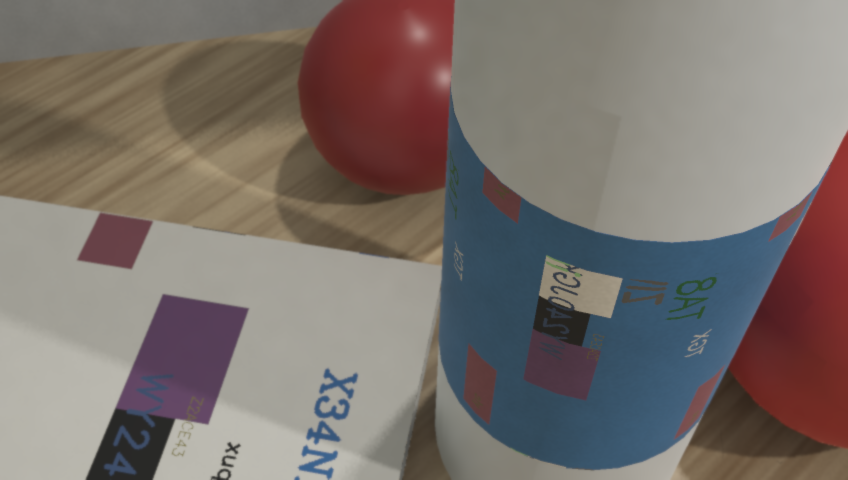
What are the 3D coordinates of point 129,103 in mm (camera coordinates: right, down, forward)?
(-92, -43, 313)

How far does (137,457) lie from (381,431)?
5.7cm

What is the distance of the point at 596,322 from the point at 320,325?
111 millimetres

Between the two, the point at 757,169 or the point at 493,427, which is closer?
the point at 757,169

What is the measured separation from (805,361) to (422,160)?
0.105 meters

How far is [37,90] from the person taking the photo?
31.6 centimetres

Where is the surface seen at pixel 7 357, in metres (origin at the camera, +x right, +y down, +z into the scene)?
(-0.103, 0.029, 0.247)

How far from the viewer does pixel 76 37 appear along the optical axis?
0.321 metres

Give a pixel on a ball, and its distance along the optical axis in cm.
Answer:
(381, 92), 24.9 cm

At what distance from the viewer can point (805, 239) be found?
0.677 ft

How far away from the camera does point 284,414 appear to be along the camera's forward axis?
0.238 metres

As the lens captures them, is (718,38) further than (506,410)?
No

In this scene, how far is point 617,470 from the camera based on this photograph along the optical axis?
19.9 centimetres

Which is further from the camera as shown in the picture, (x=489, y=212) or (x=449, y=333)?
(x=449, y=333)

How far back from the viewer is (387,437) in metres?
0.235

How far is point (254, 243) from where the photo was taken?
0.269 m

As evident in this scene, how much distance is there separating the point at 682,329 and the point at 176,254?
153 millimetres

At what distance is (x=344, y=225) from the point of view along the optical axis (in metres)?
0.285
